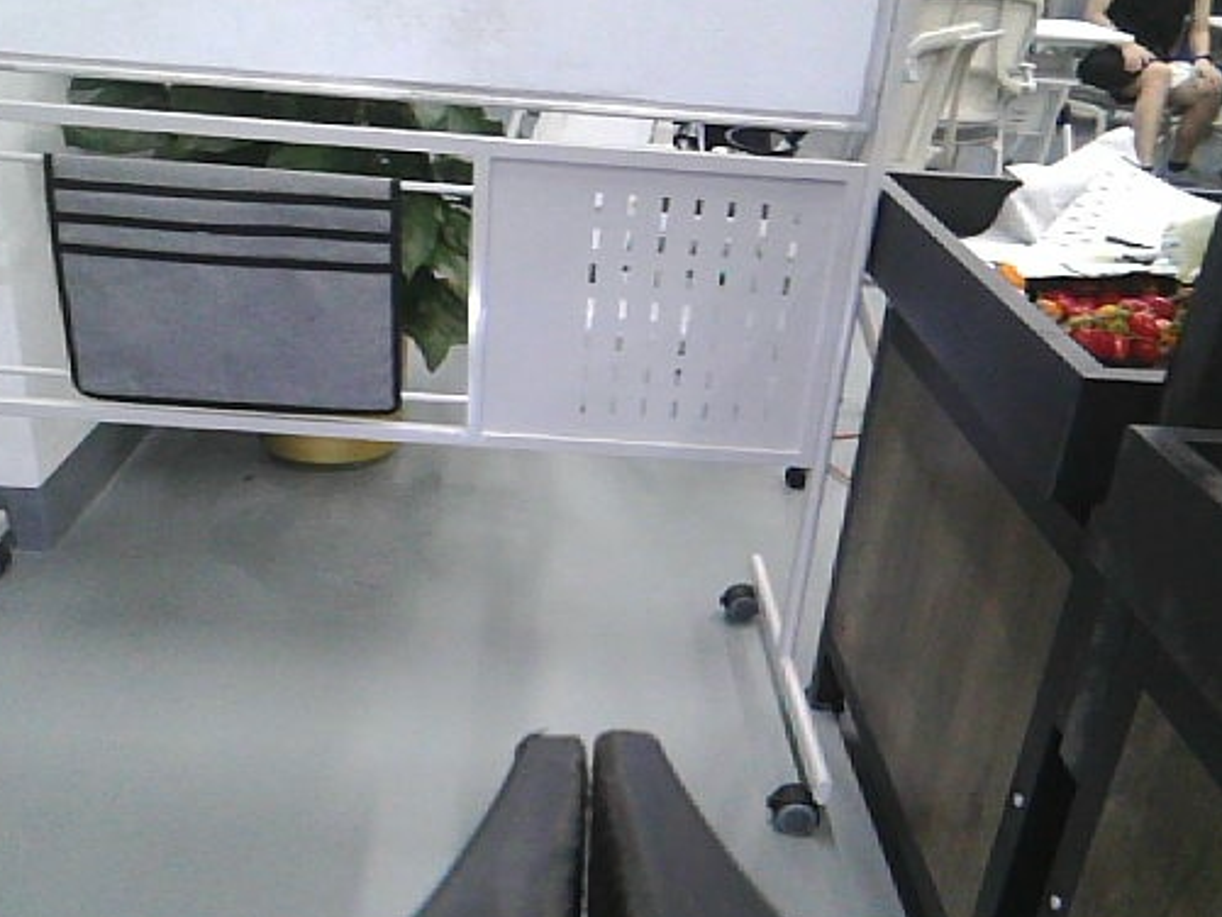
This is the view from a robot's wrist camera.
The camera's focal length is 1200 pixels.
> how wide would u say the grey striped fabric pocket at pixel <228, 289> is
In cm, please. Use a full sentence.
The grey striped fabric pocket at pixel <228, 289> measures 41.3 cm across.
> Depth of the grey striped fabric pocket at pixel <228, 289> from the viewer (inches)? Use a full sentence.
The estimated depth of the grey striped fabric pocket at pixel <228, 289> from the camera is 57.4 in.
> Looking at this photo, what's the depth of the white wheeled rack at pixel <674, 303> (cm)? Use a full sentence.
From the lens, the white wheeled rack at pixel <674, 303> is about 147.8 cm away.
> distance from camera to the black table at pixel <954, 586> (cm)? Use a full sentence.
Relative to the camera, the black table at pixel <954, 586> sits at a depth of 122.5 cm.
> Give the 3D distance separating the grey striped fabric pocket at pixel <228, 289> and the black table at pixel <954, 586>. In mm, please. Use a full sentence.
The distance of the grey striped fabric pocket at pixel <228, 289> from the black table at pixel <954, 586> is about 906 mm.
